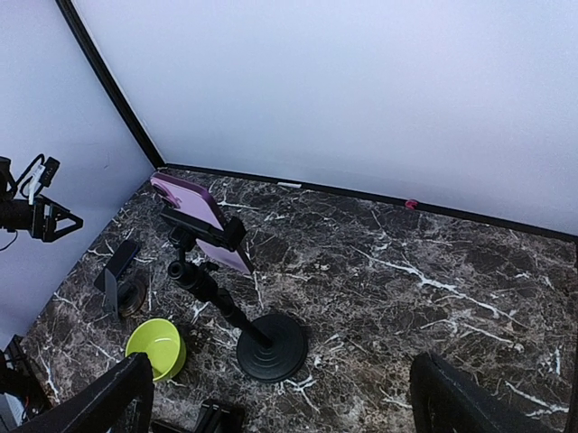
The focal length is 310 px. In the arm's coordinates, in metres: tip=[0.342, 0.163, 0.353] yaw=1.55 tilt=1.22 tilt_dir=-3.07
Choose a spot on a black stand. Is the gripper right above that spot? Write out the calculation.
Black stand: at (272, 346)
Where the gripper would land: (349, 432)
Gap right in the image ≈ -0.103 m
Gap up in the image ≈ 0.135 m
Image right, in the arm's axes = (cos(yaw), sin(yaw)) = (cos(1.55), sin(1.55)) = (0.021, 1.000)
Image up, in the arm's axes = (-sin(yaw), cos(yaw)) = (-1.000, 0.021)
Move = gap right × image right + gap up × image up = -0.103 × (0.021, 1.000) + 0.135 × (-1.000, 0.021) = (-0.137, -0.100) m
Goal = tip + move = (0.342, 0.163) + (-0.137, -0.100) = (0.205, 0.063) m
Length of the move = √((-0.137)² + (-0.100)²) = 0.170 m
Lined up (within 0.02 m)? 0.170 ≥ 0.02, so no
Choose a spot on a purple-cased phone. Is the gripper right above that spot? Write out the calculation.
Purple-cased phone: at (190, 198)
Where the gripper would land: (349, 432)
Gap right in the image ≈ -0.087 m
Gap up in the image ≈ 0.152 m
Image right, in the arm's axes = (cos(yaw), sin(yaw)) = (cos(1.55), sin(1.55)) = (0.021, 1.000)
Image up, in the arm's axes = (-sin(yaw), cos(yaw)) = (-1.000, 0.021)
Move = gap right × image right + gap up × image up = -0.087 × (0.021, 1.000) + 0.152 × (-1.000, 0.021) = (-0.154, -0.084) m
Goal = tip + move = (0.342, 0.163) + (-0.154, -0.084) = (0.188, 0.079) m
Length of the move = √((-0.154)² + (-0.084)²) = 0.175 m
Lined up (within 0.02 m)? 0.175 ≥ 0.02, so no
